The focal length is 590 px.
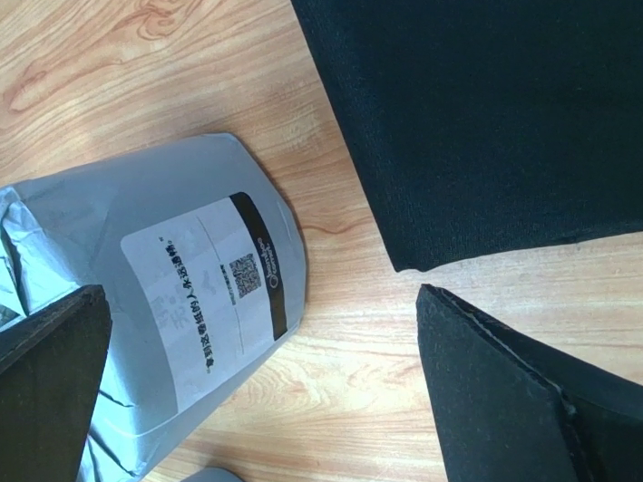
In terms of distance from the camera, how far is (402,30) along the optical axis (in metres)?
0.20

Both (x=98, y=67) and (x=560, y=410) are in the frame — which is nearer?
(x=560, y=410)

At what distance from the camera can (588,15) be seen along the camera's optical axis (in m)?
0.17

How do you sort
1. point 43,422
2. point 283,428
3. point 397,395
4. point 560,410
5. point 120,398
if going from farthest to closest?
point 283,428 > point 397,395 > point 120,398 > point 43,422 > point 560,410

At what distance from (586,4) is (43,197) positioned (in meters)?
0.17

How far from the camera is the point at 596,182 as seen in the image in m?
0.19

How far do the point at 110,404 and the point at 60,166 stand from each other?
0.645 feet

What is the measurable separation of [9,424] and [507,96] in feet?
0.54

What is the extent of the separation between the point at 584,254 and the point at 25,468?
0.18 meters

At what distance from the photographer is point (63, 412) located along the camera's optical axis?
0.12 meters

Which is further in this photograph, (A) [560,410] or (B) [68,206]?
(B) [68,206]

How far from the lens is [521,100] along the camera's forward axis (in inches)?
7.41

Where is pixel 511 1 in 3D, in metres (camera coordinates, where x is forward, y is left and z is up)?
(0.180, -0.056, 0.072)

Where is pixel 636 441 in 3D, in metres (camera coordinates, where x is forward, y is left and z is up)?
(0.058, -0.029, -0.019)

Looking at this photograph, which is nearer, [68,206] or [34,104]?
[68,206]

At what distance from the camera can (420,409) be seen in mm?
262

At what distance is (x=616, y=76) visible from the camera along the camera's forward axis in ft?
0.57

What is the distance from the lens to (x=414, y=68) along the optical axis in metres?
0.20

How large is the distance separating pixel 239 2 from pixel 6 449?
7.67 inches

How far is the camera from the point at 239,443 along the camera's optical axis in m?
0.33

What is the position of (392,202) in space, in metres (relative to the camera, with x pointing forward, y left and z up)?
(0.220, -0.025, 0.014)

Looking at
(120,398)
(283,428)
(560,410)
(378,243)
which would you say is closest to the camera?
(560,410)

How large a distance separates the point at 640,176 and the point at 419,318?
0.09 metres
